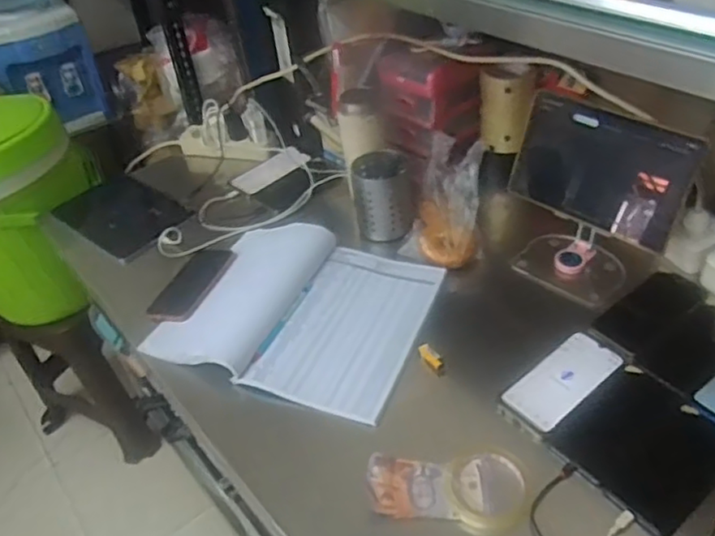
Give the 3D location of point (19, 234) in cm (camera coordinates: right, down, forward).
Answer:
(-65.1, -6.5, 123.0)

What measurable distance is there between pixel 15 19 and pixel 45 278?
3.106ft

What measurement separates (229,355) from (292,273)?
183 millimetres

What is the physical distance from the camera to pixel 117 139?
226.0 centimetres

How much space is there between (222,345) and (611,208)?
591 mm

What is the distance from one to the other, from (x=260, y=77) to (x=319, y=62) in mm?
183

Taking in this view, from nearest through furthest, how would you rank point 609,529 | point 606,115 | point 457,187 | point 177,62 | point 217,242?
point 609,529 < point 606,115 < point 457,187 < point 217,242 < point 177,62

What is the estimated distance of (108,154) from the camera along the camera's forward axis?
2.24 m

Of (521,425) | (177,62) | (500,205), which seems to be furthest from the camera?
(177,62)

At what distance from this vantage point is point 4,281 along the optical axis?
1293 millimetres

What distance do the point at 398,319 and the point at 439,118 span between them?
368 millimetres

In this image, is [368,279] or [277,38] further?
[277,38]

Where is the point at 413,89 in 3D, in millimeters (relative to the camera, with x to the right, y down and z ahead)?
(93, -296, 1029)

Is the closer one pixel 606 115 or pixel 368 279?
pixel 606 115

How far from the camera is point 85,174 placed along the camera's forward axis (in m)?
1.41

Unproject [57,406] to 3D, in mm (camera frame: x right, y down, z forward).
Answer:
(-818, 377, 1752)

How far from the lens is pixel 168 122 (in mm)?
1791

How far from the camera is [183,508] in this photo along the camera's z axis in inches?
60.95

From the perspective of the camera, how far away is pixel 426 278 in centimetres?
95.2

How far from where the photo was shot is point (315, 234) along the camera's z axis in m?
1.02

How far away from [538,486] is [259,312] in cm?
44.7

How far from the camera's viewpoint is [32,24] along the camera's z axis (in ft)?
5.89

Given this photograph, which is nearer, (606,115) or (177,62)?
(606,115)
